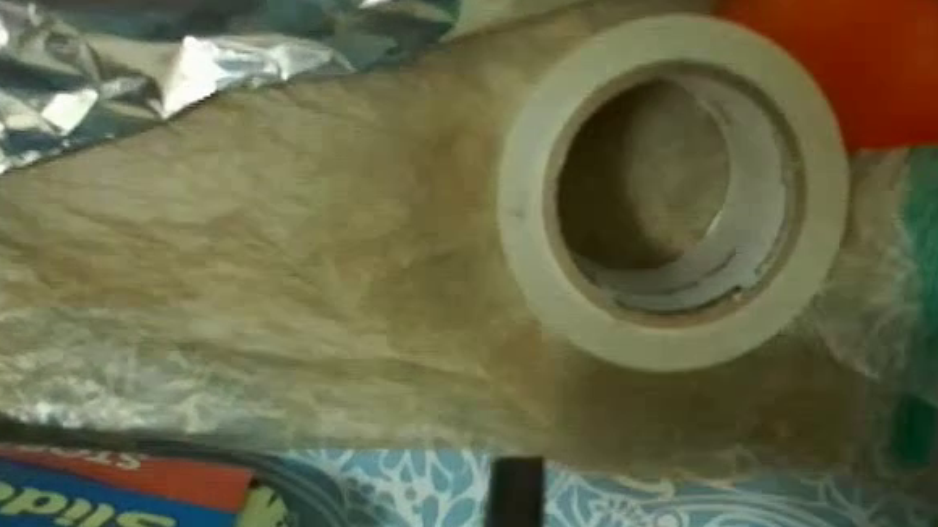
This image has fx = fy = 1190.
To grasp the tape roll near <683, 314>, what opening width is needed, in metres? Approximately 0.058 m.
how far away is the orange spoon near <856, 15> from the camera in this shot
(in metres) 0.228 m or so.
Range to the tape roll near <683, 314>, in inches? About 8.1 in.
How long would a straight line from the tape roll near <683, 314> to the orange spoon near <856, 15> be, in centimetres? My estimate is 7.2 cm.
